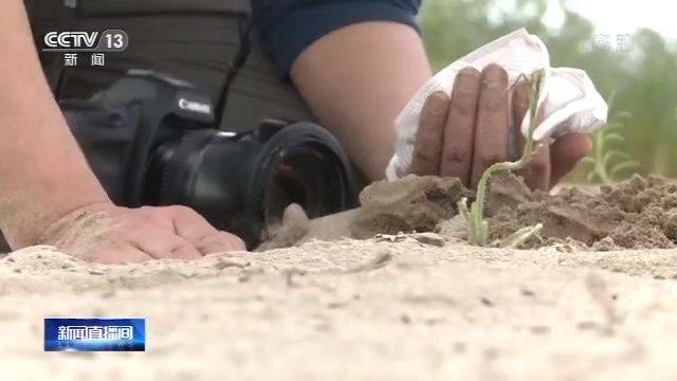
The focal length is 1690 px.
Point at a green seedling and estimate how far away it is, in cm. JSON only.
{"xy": [483, 182], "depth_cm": 100.2}
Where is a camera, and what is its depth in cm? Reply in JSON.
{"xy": [205, 159], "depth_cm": 102.8}
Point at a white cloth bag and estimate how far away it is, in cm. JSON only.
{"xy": [517, 60], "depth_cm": 116.2}
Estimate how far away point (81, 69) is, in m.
1.006
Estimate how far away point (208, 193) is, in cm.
102.6
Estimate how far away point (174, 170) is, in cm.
102.6
